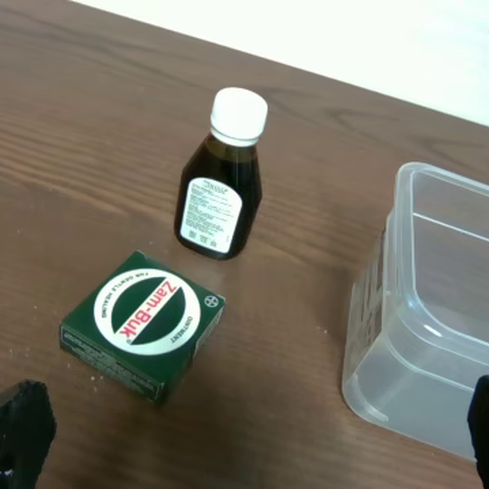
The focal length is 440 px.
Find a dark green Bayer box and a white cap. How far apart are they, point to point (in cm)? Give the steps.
Dark green Bayer box: at (136, 330), depth ≈ 22.9 cm
White cap: at (239, 110), depth ≈ 24.2 cm
Difference in the image plane ≈ 13.0 cm
Depth difference = 24.2 − 22.9 = 1.3 cm
Total distance = √(difference in the image plane² + depth difference²) = √(13.0² + 1.3²) = 13.1 cm
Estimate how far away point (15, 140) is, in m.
0.346
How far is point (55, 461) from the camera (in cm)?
20.1
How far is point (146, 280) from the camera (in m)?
0.250
